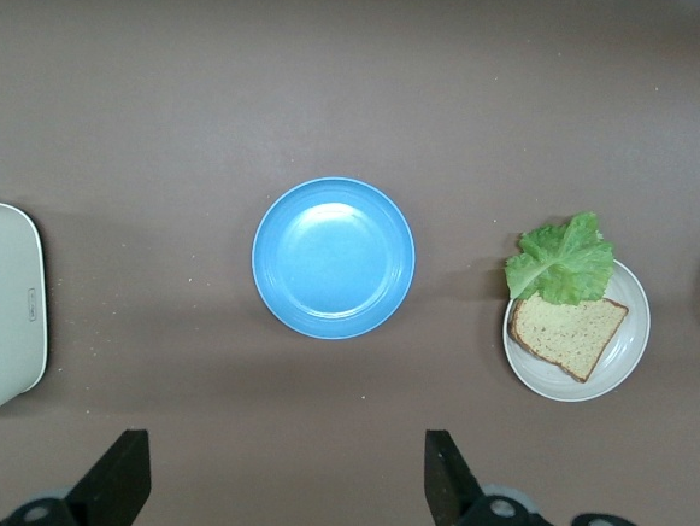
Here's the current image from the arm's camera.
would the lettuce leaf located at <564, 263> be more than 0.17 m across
no
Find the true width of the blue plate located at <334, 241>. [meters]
Around 0.199 m across.
